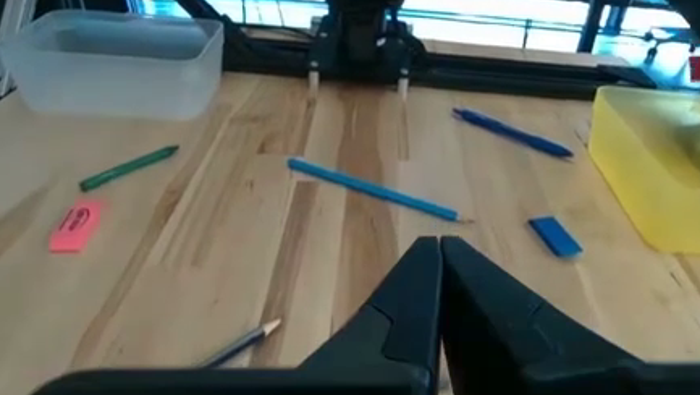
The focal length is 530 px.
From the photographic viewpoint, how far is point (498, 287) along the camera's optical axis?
0.260 feet

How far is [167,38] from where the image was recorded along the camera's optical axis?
602 mm

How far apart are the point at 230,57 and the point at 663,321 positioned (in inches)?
20.91

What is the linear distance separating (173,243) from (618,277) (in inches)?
12.99

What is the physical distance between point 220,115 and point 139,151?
96 millimetres

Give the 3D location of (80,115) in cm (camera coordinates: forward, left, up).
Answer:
(54.0, 26.7, 8.2)

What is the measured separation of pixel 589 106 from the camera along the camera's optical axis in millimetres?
632

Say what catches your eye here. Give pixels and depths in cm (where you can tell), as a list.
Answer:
- pink eraser (76, 224): 40.5 cm
- table (238, 183): 46.0 cm
- blue eraser (555, 237): 40.9 cm
- clear bin (112, 57)

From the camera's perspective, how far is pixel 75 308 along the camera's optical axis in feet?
1.120

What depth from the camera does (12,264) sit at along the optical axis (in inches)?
14.59

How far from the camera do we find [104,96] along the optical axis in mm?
526

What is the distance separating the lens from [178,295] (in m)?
0.354

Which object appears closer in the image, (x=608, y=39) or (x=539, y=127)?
(x=539, y=127)

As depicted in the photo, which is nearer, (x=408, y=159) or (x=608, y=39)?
(x=408, y=159)

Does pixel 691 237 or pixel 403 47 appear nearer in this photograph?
pixel 691 237

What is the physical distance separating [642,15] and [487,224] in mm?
3571

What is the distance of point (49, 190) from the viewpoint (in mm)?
439

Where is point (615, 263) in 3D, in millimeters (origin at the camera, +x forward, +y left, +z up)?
(396, -207, -51)
